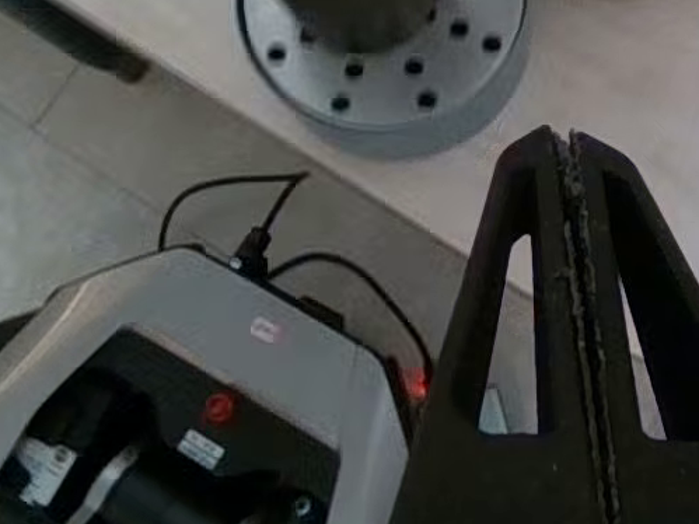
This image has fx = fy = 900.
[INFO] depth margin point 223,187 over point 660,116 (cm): 84
